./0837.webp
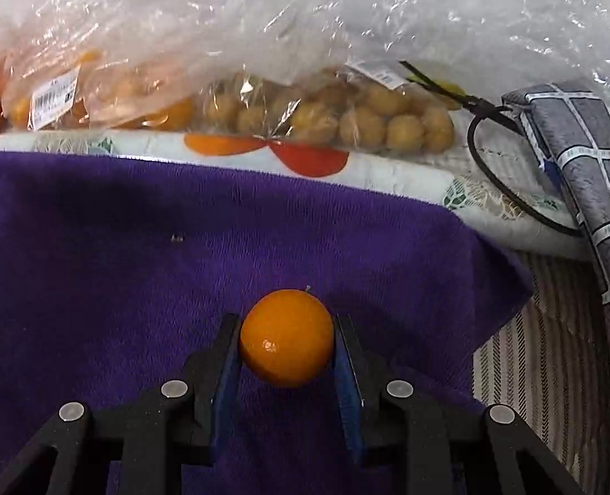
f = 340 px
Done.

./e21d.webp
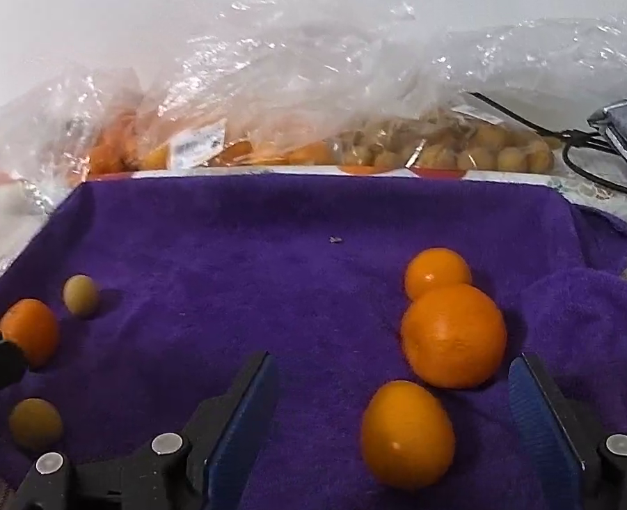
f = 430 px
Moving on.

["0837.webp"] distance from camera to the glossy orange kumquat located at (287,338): 10.0 centimetres.
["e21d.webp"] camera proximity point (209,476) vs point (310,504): Point (209,476).
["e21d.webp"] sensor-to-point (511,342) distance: 16.4 centimetres.
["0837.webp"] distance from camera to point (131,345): 13.0 centimetres.
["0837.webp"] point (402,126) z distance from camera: 18.3 centimetres.
